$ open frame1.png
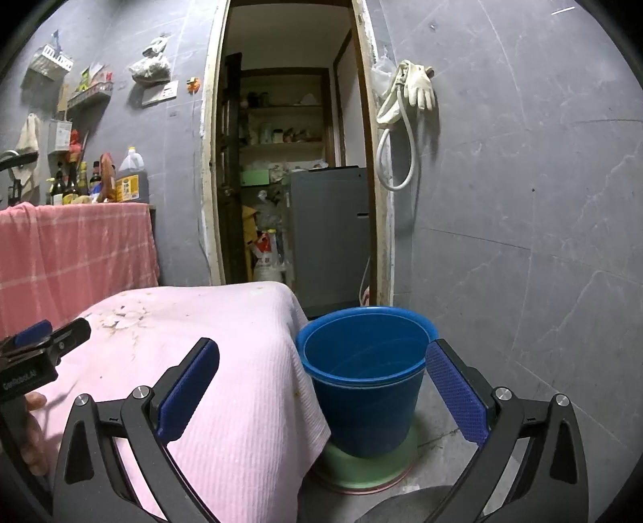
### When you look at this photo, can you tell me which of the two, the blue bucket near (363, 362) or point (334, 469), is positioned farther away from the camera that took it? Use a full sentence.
Of the blue bucket near (363, 362) and point (334, 469), the one farther from the camera is the blue bucket near (363, 362).

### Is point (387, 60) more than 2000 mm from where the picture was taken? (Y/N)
N

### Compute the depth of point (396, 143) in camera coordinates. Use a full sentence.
The depth of point (396, 143) is 902 mm.

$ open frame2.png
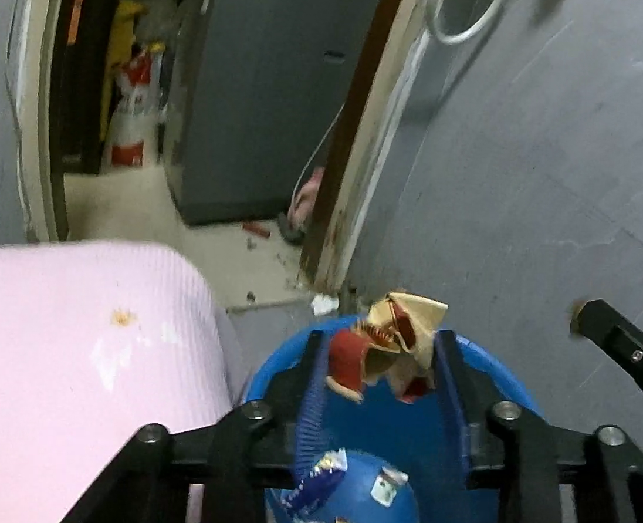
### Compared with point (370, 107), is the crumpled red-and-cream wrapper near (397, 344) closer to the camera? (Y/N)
Y

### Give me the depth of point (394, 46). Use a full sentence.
In camera coordinates, point (394, 46) has a depth of 651 mm.

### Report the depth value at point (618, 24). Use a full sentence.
Relative to the camera, point (618, 24) sits at a depth of 338 mm.

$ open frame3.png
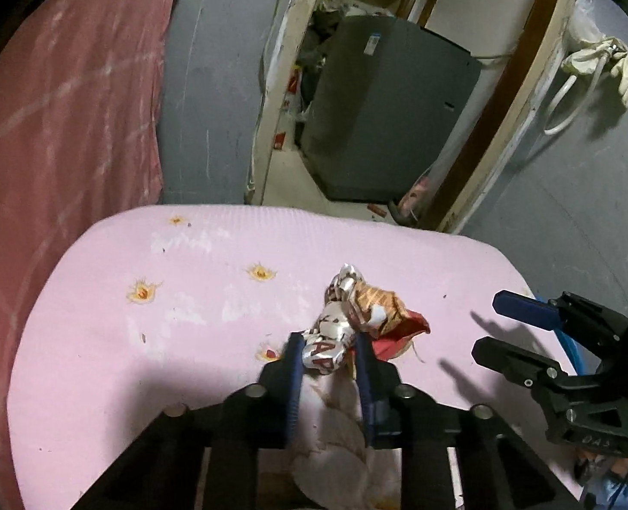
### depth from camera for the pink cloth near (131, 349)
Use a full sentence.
The image puts the pink cloth near (131, 349) at a depth of 95 mm.

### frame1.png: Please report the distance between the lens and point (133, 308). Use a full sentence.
Point (133, 308) sits 391 mm from the camera.

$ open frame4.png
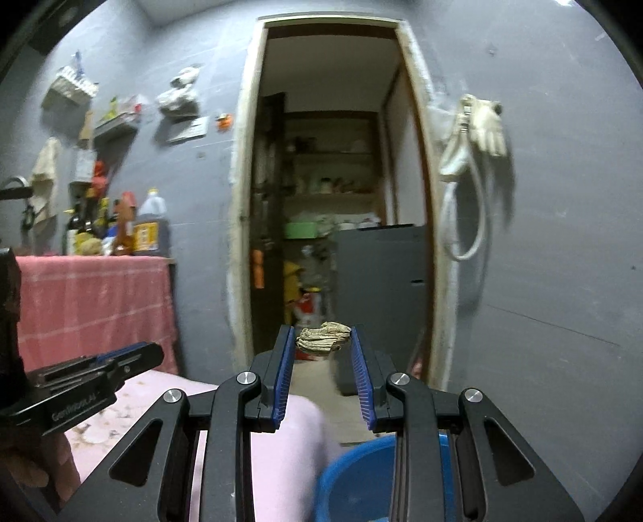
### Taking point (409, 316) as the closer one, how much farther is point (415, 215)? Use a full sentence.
The offset in depth of point (415, 215) relative to point (409, 316) is 294 mm.

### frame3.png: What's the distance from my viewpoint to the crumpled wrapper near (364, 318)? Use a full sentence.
The range from the camera to the crumpled wrapper near (364, 318) is 121 mm.

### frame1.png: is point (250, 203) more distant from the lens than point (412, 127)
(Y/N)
Y

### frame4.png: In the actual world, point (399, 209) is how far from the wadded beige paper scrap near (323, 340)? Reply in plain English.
Straight-line distance, point (399, 209) to the wadded beige paper scrap near (323, 340): 1819 mm.

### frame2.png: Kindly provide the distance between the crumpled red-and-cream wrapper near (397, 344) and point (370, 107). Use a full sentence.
The estimated distance from point (370, 107) to the crumpled red-and-cream wrapper near (397, 344) is 724 mm.

